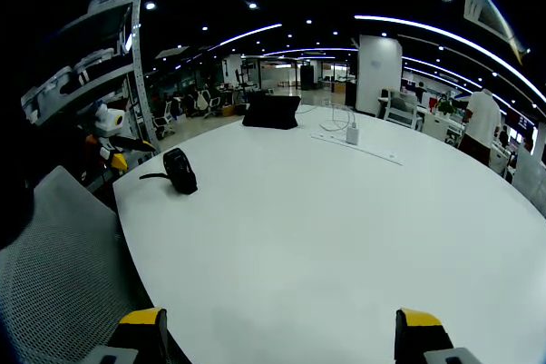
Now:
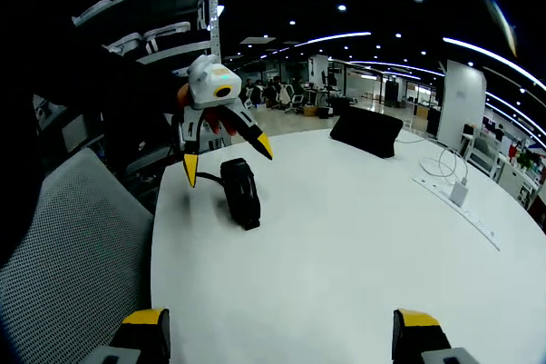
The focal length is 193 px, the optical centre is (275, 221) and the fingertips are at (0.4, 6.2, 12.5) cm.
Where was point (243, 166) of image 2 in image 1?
[179, 152]
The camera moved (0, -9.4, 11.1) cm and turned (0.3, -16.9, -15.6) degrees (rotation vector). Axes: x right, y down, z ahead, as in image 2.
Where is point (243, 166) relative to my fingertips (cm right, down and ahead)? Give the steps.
In image 1: (179, 152)
Lens distortion: too large to triangulate
Estimated depth ≈ 26.9 cm
Right of the camera ≈ -4.7 cm
Down from the camera ≈ -8.0 cm
From the fingertips = (right, down, depth) - fingertips = (-4.7, -8.0, 26.9) - (0.4, 6.2, 12.5) = (-5.1, -14.2, 14.4) cm
Between the fingers? no
